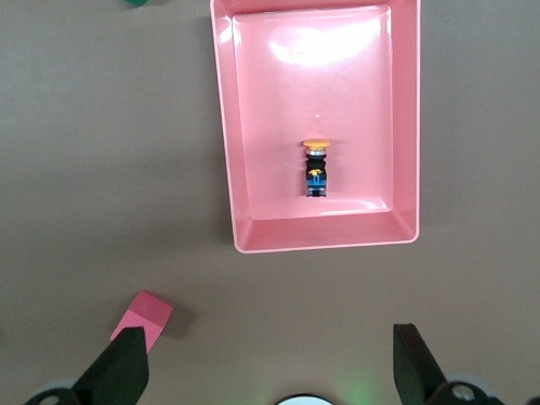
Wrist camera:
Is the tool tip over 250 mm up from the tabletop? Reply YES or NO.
YES
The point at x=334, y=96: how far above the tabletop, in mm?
0
